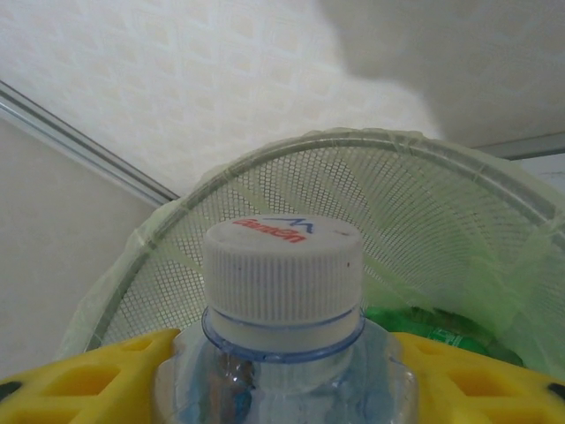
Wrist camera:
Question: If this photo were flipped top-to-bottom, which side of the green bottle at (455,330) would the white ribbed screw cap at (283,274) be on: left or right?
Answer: left

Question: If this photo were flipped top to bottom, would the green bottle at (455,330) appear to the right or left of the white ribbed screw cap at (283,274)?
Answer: right

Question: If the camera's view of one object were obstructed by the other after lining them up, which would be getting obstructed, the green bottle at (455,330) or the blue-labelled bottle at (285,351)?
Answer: the green bottle

